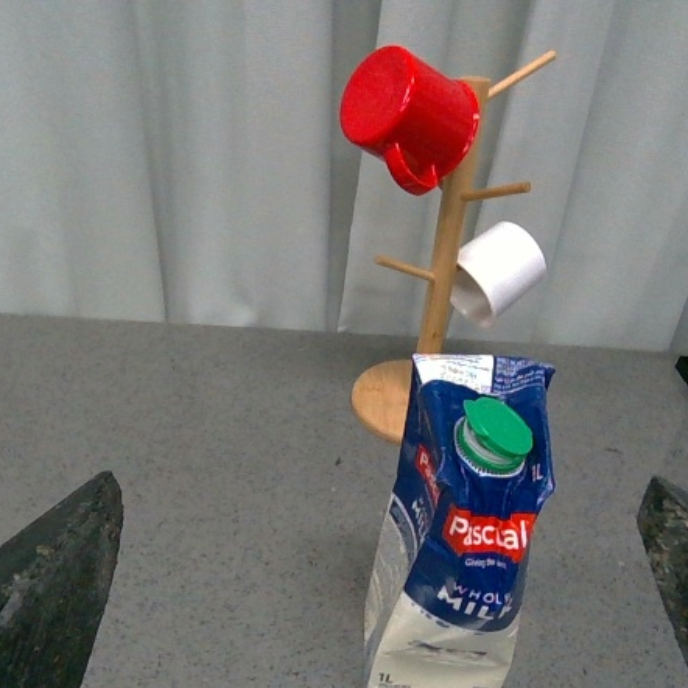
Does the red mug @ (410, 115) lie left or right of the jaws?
Right.
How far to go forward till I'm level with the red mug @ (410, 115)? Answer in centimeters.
Around 34.3 cm.
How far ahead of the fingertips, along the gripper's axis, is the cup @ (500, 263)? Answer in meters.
Around 0.412 m.
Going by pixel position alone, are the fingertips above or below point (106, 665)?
Above.
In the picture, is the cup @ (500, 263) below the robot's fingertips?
No.
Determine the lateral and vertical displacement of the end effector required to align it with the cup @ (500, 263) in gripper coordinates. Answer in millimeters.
140 mm to the right; 103 mm down.
